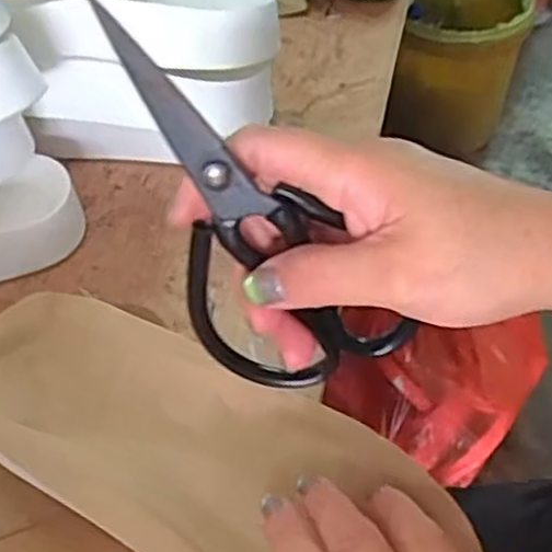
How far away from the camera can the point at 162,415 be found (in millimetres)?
354

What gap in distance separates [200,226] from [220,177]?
0.074 ft

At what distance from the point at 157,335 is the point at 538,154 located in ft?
4.544

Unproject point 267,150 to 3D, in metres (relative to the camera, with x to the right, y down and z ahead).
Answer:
(-0.003, -0.043, 0.276)

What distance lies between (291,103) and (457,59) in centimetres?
95.9

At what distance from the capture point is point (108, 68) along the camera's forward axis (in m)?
0.460

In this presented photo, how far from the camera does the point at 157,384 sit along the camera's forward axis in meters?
0.364

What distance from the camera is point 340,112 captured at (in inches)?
21.76

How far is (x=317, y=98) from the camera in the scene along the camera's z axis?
0.566m

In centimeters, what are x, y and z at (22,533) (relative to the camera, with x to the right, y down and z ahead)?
(-10.8, 11.0, 33.9)

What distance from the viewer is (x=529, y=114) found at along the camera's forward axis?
1.683 m

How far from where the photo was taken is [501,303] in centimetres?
26.7

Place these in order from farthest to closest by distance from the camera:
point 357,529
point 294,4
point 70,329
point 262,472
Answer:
1. point 294,4
2. point 70,329
3. point 262,472
4. point 357,529

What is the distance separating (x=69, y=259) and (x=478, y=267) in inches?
10.78

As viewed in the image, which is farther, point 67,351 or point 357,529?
point 67,351

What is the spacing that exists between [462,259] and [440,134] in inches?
52.08

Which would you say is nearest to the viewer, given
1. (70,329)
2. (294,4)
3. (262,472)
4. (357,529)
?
(357,529)

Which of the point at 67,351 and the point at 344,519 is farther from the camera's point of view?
the point at 67,351

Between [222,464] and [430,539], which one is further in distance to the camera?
[222,464]

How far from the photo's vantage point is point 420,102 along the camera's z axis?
1.463 meters

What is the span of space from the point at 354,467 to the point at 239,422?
54 millimetres

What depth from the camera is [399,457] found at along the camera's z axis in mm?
334

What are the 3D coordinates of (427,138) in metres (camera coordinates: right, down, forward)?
(0.290, -0.262, 1.528)
